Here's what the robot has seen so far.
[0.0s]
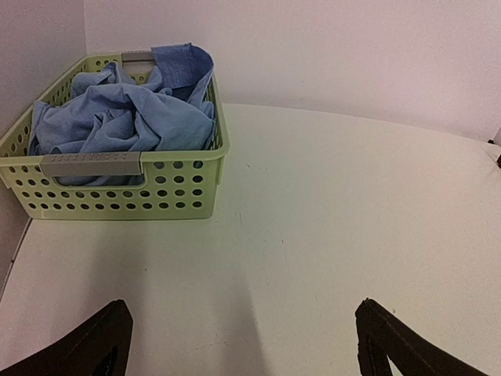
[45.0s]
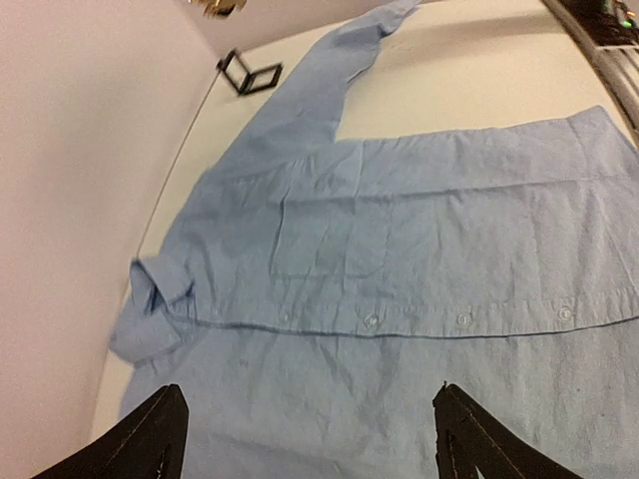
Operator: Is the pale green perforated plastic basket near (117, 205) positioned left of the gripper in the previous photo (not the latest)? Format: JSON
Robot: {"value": true}
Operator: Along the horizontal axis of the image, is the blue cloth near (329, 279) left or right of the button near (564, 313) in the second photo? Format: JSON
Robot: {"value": "left"}
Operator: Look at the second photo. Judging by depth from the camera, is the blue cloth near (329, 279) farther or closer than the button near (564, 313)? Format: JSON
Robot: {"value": "farther"}
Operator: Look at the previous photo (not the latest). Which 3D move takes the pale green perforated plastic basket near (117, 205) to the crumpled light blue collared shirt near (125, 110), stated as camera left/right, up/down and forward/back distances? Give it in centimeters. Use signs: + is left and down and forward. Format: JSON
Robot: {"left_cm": -0.7, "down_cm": -8.4, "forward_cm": -0.4}
